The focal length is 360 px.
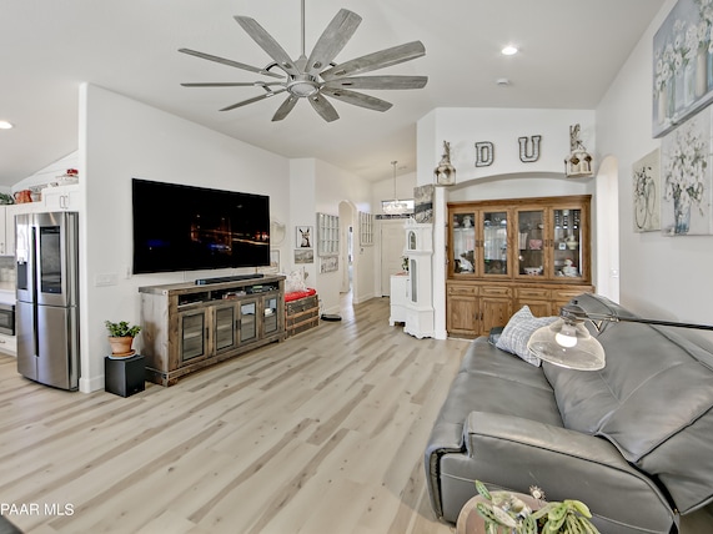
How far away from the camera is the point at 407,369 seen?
405 centimetres

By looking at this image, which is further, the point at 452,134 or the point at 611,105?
the point at 452,134

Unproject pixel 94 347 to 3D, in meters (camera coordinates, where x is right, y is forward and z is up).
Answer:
(-2.52, 3.44, -0.77)

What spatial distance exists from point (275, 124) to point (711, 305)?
4.58 meters

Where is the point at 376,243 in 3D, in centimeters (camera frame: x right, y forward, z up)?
(52, 953, 61)

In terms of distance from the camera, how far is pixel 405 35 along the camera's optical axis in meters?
3.08

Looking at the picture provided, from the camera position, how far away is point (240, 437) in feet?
8.54

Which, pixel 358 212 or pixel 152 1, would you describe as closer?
pixel 152 1

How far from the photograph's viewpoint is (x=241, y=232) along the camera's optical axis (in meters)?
5.06

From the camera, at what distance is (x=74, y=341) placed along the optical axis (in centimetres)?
335

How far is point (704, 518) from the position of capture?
1811 millimetres

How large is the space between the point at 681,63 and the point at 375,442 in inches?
121

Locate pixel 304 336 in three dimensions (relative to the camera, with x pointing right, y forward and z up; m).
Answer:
(-0.80, 5.49, -1.05)

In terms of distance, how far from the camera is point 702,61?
1957mm

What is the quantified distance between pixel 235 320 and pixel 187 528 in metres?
2.73

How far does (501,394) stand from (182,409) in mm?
2520

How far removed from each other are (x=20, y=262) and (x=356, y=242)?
6043 millimetres

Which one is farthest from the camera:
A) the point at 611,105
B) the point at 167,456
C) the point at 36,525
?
the point at 611,105

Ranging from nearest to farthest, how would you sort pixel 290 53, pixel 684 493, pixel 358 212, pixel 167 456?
pixel 684 493, pixel 167 456, pixel 290 53, pixel 358 212

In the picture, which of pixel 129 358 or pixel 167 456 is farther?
pixel 129 358

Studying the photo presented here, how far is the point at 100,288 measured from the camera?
11.5 ft

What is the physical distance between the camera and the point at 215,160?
4.82 meters

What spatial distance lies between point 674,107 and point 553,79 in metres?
1.81
